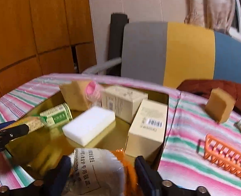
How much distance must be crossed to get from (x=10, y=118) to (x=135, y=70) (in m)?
0.935

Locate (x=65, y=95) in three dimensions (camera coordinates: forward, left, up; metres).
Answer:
(0.298, 0.135, 0.010)

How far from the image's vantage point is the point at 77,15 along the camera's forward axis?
3.672 feet

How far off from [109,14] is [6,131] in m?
1.487

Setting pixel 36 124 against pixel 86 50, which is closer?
pixel 36 124

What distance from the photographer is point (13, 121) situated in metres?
0.181

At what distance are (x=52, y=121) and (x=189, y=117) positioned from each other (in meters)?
0.329

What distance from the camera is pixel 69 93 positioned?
11.56 inches

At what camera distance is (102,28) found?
1.346 meters

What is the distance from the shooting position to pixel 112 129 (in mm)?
249

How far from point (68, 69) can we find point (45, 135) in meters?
1.086

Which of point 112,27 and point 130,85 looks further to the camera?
point 112,27

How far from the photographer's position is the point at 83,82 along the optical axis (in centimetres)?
29.0

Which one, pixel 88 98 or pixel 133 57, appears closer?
pixel 88 98

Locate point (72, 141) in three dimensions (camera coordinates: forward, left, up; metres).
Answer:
(0.217, 0.088, -0.079)

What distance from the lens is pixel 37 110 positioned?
0.843 ft

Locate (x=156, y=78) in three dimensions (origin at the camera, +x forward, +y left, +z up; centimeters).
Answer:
(97.5, -28.5, 16.1)

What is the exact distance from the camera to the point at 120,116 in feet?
0.896

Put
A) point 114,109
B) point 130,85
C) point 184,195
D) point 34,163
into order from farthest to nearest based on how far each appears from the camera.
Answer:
1. point 130,85
2. point 114,109
3. point 34,163
4. point 184,195

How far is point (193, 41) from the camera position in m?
0.768

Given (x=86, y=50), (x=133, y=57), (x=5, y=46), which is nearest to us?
(x=5, y=46)

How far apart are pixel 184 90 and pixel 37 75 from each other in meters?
1.028

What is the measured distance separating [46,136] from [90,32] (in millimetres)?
1447
